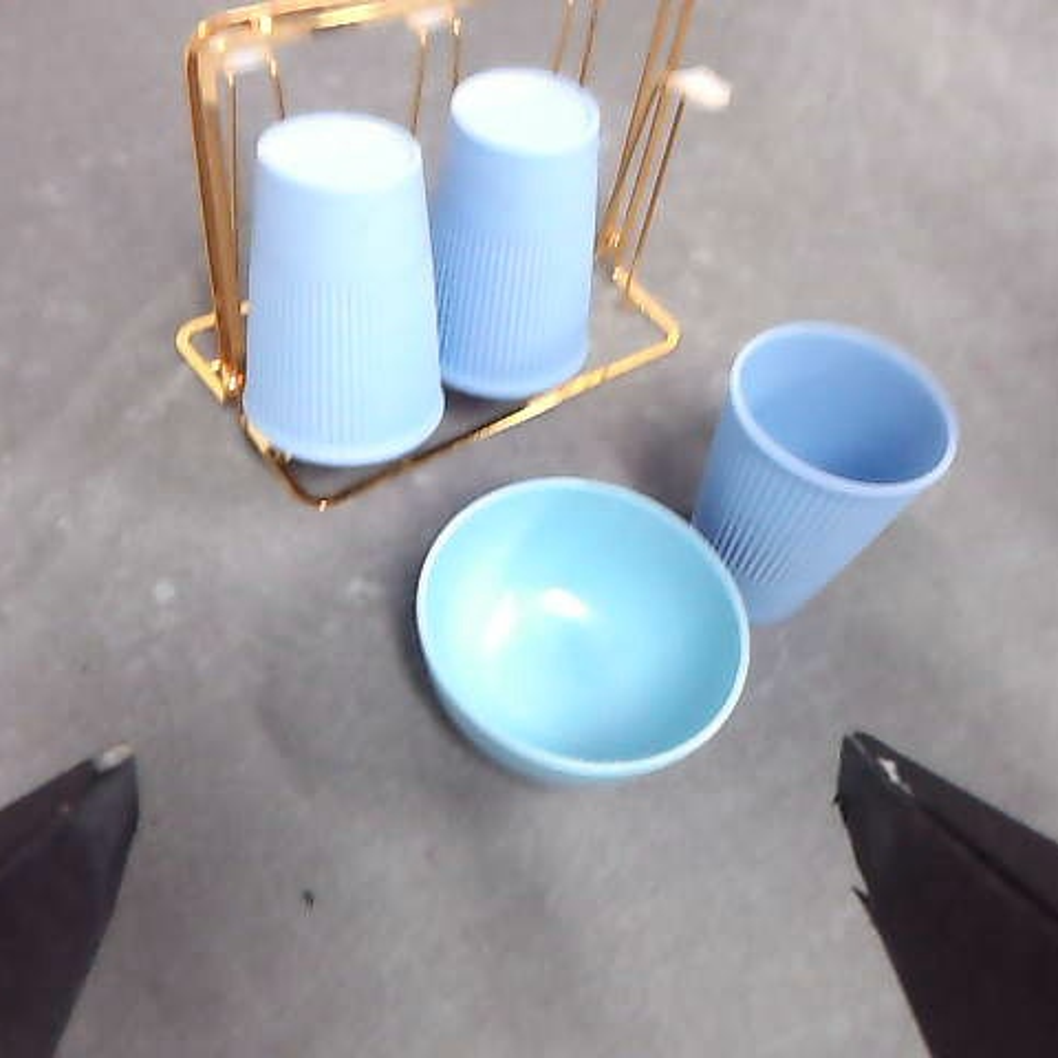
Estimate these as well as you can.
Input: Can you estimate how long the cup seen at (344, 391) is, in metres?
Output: Roughly 0.126 m
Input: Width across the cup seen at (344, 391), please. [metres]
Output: Roughly 0.066 m
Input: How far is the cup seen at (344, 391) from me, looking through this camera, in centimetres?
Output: Roughly 36.7 cm
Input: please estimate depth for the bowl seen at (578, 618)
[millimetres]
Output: Roughly 407 mm
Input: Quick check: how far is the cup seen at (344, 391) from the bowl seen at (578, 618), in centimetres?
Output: Roughly 13.1 cm
